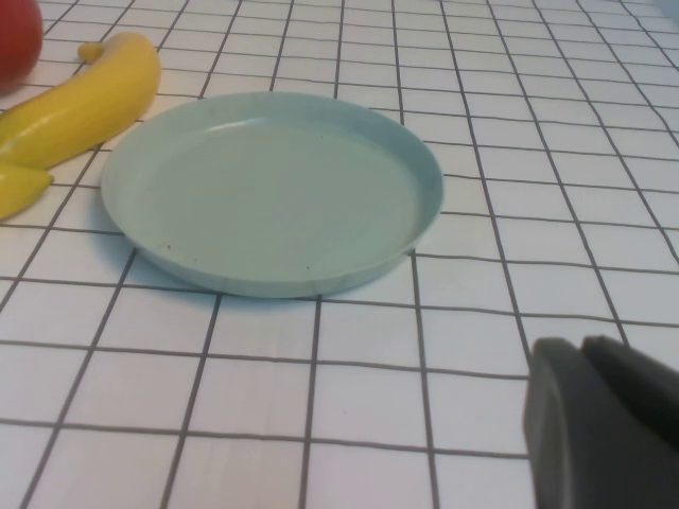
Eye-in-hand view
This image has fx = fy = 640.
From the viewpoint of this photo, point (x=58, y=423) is 25.9 cm away.
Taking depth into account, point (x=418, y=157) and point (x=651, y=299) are 15.4 cm apart.
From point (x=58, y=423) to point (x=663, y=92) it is 49.3 cm.
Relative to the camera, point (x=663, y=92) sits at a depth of 51.5 cm.
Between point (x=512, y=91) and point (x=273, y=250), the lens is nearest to point (x=273, y=250).
